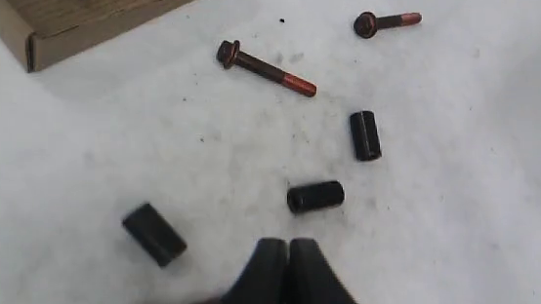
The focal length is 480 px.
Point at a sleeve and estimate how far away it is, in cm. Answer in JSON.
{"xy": [316, 197], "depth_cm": 30.2}
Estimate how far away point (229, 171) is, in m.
0.297
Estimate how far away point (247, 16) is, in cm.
34.3
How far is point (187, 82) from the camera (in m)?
0.304
